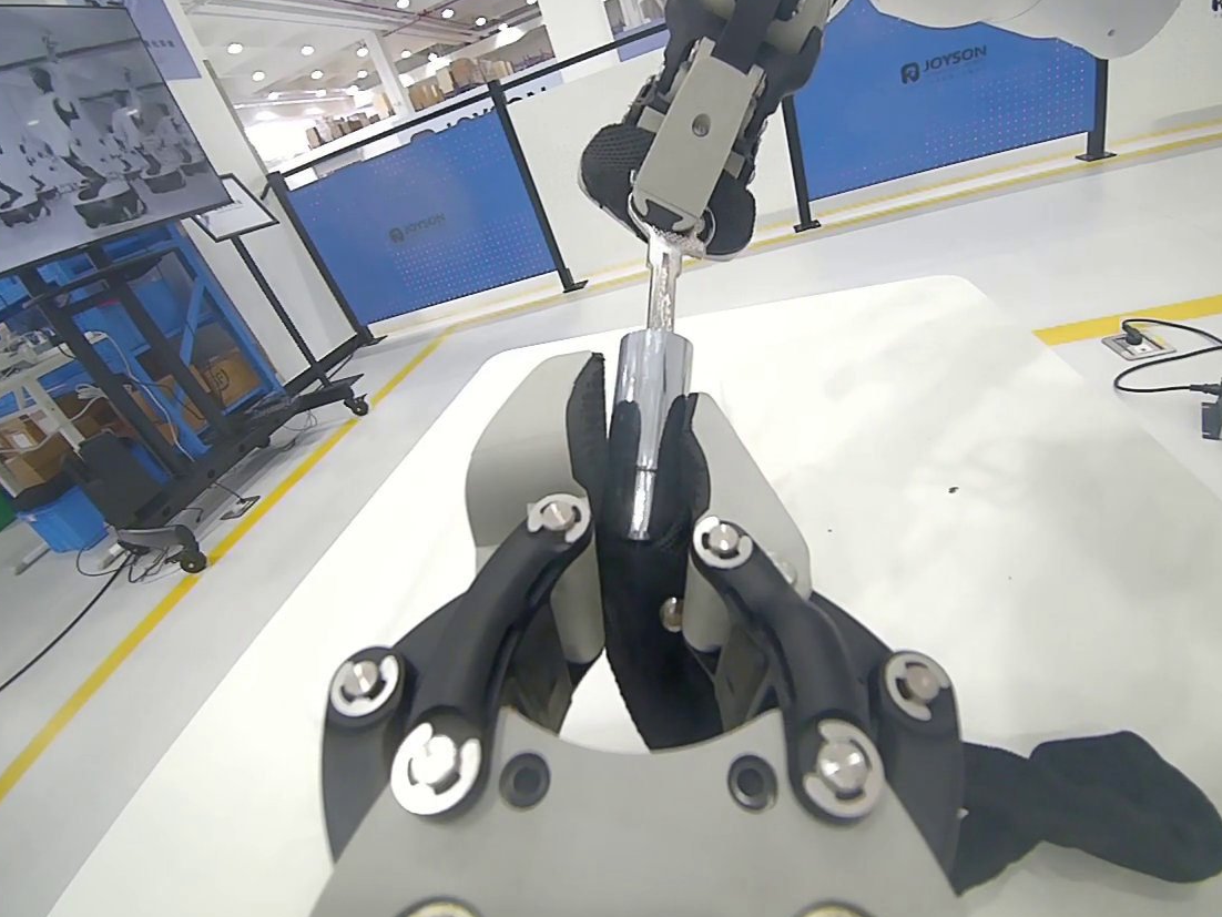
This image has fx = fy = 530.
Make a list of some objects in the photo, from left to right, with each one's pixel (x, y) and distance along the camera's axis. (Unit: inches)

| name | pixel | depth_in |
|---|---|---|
| cardboard box | [91, 417] | 78.7 |
| black monitor stand | [141, 507] | 69.8 |
| cardboard box | [227, 376] | 103.3 |
| blue barrier panel | [447, 214] | 122.6 |
| cardboard box | [465, 72] | 164.2 |

